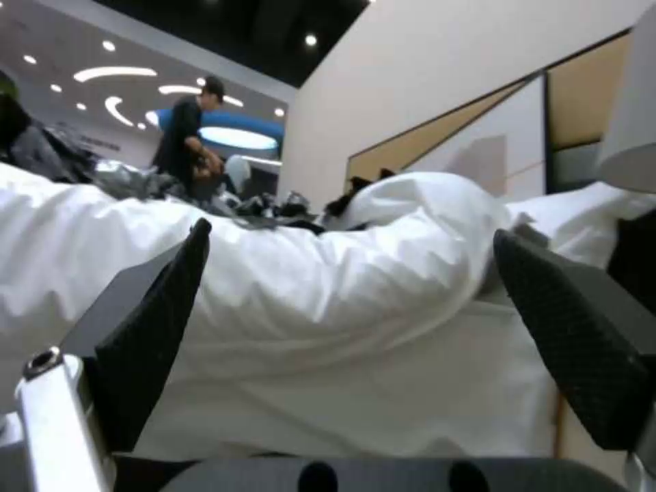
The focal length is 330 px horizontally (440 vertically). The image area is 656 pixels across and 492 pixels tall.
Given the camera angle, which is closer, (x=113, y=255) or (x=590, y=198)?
(x=113, y=255)

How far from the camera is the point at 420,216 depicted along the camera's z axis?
2.027 ft

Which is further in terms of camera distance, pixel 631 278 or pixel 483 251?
pixel 631 278

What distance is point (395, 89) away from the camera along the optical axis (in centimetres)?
195.8

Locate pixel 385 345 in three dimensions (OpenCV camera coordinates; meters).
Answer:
(0.081, 0.107, 0.477)

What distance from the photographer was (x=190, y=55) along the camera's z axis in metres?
4.464

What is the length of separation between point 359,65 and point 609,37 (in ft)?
5.548

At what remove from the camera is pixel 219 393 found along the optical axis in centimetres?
39.3

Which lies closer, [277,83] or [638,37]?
[638,37]

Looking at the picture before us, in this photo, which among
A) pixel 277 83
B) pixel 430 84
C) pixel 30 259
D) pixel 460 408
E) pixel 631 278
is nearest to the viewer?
pixel 30 259

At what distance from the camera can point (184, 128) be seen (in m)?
2.440

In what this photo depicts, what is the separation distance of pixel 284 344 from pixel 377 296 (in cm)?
13.6

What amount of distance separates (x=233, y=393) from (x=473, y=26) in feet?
5.114

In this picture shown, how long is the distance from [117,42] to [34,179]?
4821 mm

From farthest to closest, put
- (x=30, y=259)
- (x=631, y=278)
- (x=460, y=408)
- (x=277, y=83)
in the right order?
(x=277, y=83) > (x=631, y=278) > (x=460, y=408) > (x=30, y=259)

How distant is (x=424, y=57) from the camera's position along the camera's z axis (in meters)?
1.749

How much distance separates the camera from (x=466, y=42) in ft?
4.881

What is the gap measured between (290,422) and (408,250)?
253 mm

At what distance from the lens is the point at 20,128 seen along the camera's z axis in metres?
0.449

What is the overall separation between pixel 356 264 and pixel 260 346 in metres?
0.153

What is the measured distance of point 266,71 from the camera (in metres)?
4.867

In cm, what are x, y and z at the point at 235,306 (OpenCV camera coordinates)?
(-10.6, 5.2, 37.9)

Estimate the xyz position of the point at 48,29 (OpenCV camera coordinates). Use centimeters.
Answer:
(-336.3, -194.5, 396.1)
